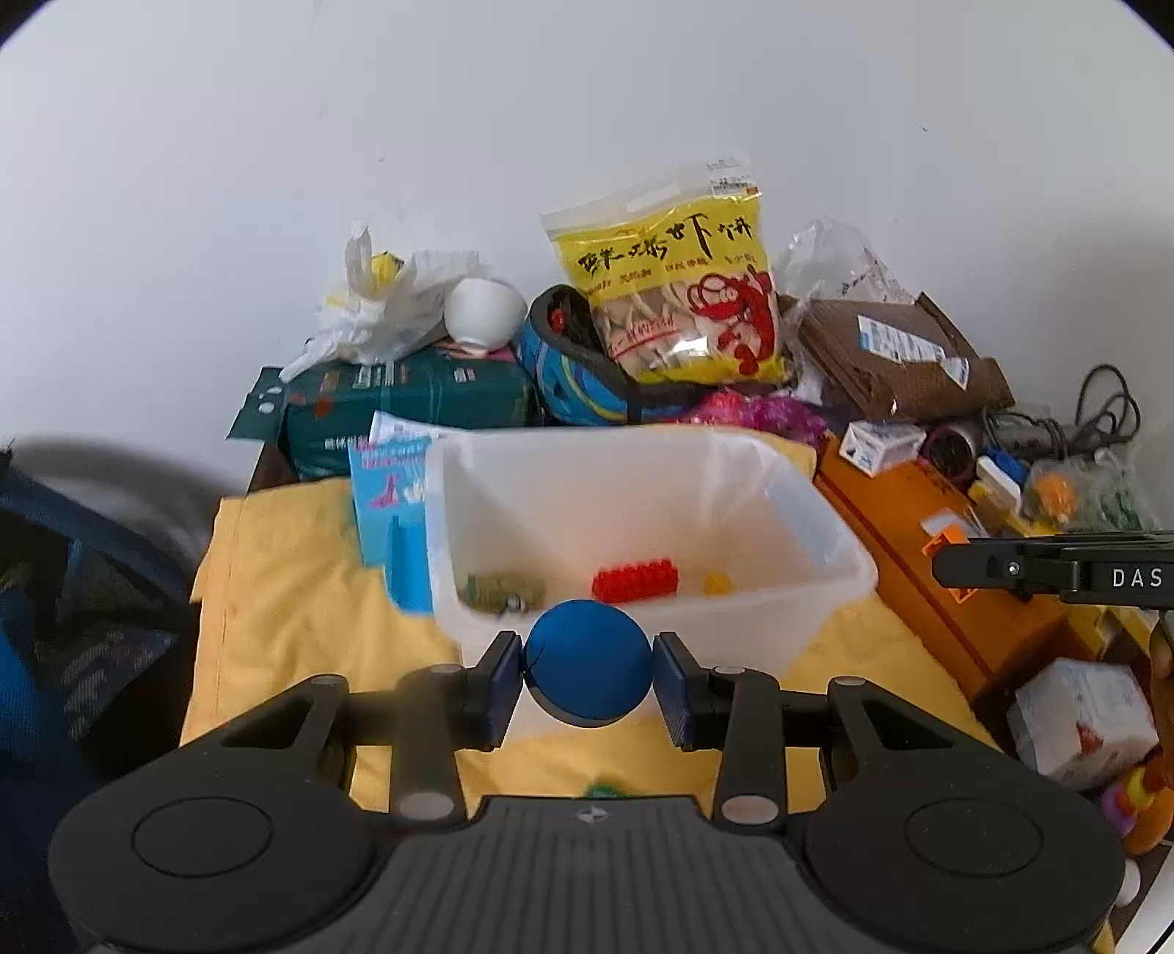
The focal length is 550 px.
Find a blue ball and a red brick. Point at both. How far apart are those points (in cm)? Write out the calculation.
Blue ball: pixel (589, 670), depth ≈ 13.9 cm
Red brick: pixel (633, 578), depth ≈ 46.7 cm
Gap across the image ≈ 4.1 cm
Depth gap = 46.7 − 13.9 = 32.8 cm
Straight-line distance = √(gap across the image² + depth gap²) = √(4.1² + 32.8²) = 33.1 cm
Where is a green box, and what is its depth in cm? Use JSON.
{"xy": [412, 397], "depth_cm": 53.0}
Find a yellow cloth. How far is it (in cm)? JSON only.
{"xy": [294, 602], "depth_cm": 38.6}
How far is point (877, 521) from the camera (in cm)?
52.4
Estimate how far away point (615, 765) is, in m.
0.34
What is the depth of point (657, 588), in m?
0.47
